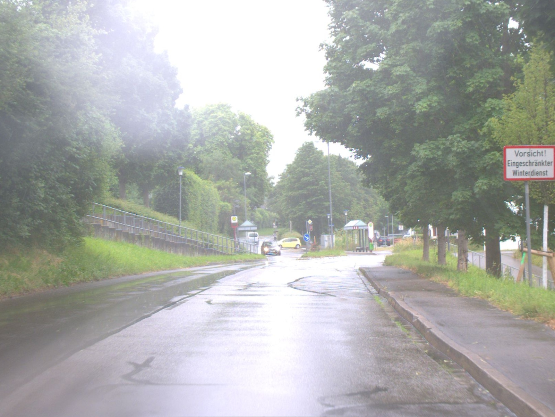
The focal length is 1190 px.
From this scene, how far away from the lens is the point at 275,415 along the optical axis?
8.37m

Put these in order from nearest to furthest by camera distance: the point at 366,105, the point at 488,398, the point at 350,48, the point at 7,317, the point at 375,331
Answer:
1. the point at 488,398
2. the point at 375,331
3. the point at 7,317
4. the point at 366,105
5. the point at 350,48

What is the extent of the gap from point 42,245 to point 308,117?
8.92 m

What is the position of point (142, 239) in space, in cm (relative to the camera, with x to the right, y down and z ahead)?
(-560, 126, 4910)

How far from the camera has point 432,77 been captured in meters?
30.4

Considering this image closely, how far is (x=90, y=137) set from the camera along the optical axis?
3056cm

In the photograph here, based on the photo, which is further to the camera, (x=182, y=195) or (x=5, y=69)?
(x=182, y=195)

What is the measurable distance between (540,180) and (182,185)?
59551 mm

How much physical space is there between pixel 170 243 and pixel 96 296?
953 inches

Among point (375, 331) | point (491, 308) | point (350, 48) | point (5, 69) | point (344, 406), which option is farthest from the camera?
point (350, 48)

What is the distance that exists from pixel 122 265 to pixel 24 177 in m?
7.58

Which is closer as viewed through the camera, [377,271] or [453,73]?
[453,73]

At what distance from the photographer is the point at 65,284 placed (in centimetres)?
2587

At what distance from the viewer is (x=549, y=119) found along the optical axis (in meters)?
20.6

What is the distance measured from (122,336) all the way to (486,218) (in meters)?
17.7

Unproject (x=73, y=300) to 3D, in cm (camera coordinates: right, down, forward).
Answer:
(-487, 216, 2828)

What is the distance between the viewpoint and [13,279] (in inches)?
889

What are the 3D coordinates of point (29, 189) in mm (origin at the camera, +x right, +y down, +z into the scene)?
(-5547, -417, 26495)

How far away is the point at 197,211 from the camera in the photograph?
261 feet

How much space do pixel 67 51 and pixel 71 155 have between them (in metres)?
5.34

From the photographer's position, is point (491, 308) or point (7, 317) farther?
point (7, 317)

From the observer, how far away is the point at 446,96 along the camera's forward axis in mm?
29592

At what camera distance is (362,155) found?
32.5 m
